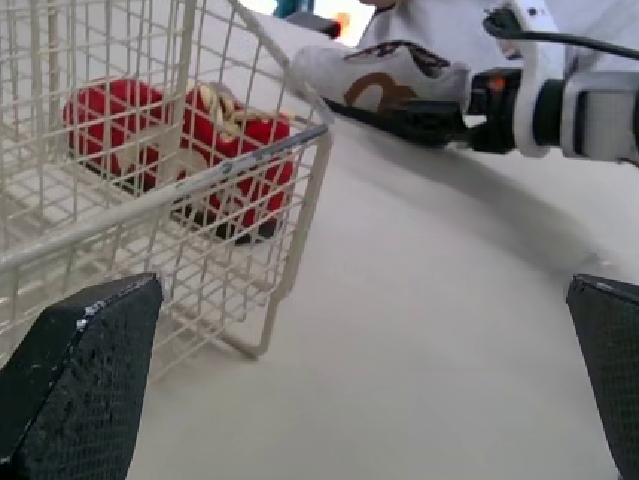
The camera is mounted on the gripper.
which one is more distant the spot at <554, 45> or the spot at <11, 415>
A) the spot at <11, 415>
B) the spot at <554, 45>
B

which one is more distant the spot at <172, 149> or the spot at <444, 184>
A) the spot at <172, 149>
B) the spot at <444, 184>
B

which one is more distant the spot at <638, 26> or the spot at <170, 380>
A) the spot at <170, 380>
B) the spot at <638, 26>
B

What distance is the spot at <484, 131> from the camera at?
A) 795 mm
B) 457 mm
B

